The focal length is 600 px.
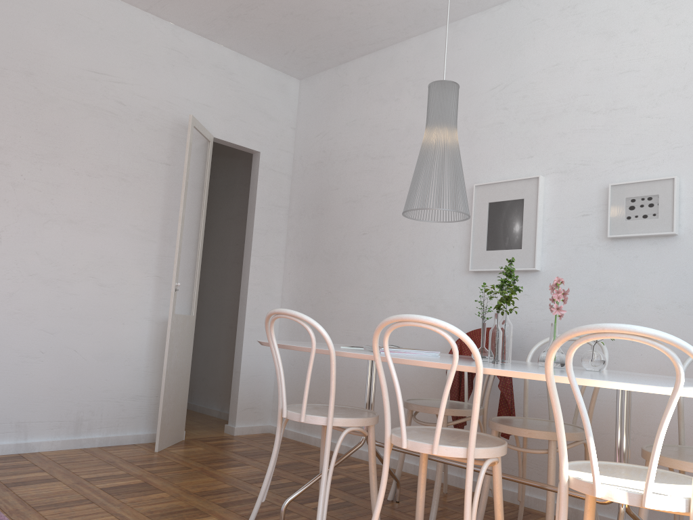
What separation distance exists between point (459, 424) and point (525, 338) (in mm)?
597

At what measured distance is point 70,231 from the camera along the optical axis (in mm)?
3727

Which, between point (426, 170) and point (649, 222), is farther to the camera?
point (649, 222)

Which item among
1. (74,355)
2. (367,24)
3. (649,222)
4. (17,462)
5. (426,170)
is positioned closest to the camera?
(426,170)

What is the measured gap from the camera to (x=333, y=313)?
174 inches

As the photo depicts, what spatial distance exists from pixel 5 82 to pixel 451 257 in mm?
2826

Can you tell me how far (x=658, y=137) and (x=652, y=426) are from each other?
1.38 metres

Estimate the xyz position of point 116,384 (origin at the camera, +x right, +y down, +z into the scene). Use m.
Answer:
(-1.50, 0.75, 3.91)

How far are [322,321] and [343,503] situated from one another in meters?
1.71

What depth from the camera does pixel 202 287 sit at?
577 centimetres

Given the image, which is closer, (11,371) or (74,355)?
(11,371)

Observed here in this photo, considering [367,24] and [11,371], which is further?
[367,24]

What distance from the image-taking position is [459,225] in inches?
146

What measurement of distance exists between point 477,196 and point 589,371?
1.62 metres

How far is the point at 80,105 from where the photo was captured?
3781mm

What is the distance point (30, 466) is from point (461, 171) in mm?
2721

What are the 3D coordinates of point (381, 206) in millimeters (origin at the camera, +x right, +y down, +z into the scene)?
(244, -450, 4199)

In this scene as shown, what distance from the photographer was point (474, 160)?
3.68 meters

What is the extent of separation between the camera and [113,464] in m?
3.39

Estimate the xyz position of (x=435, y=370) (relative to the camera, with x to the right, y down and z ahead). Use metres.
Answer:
(0.55, 0.62, 3.70)

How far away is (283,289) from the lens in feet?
16.0

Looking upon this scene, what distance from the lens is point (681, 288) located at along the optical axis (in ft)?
9.08

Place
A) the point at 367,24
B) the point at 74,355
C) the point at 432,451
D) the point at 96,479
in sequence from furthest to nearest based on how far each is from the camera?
the point at 367,24 → the point at 74,355 → the point at 96,479 → the point at 432,451
